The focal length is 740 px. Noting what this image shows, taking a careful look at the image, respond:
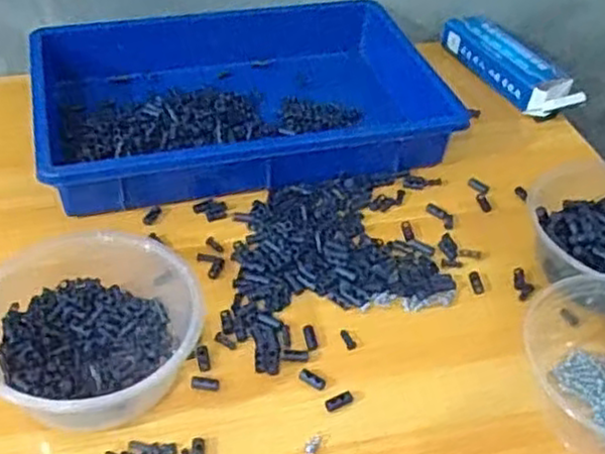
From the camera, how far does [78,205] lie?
0.608 meters

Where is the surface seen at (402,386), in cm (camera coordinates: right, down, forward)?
(6.8, 10.8, 50.1)

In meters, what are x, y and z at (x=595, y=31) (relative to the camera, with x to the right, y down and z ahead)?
(0.366, -0.244, 0.937)

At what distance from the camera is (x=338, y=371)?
509 millimetres

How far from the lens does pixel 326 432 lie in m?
0.471

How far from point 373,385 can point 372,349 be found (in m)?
0.033

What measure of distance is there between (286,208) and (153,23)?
30.5 centimetres

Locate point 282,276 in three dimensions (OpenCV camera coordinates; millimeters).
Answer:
(-15, 38, 565)

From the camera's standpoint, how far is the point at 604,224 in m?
0.584

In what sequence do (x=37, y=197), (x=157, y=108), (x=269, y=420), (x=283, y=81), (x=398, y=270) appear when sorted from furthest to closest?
1. (x=283, y=81)
2. (x=157, y=108)
3. (x=37, y=197)
4. (x=398, y=270)
5. (x=269, y=420)

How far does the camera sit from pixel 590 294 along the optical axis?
522mm

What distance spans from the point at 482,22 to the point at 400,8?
94 millimetres

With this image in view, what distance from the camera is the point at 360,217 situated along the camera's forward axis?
62.8 centimetres

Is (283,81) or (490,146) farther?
(283,81)

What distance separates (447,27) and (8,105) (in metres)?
0.490

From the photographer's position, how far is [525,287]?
1.896ft

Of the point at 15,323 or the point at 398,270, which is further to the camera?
the point at 398,270

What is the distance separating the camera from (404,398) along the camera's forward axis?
495mm

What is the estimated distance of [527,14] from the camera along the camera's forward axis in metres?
0.896

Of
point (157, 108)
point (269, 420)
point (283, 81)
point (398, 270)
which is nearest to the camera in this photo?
point (269, 420)

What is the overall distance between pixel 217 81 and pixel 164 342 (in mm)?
371

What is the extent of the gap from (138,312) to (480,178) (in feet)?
1.144

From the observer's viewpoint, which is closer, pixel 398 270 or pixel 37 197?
pixel 398 270
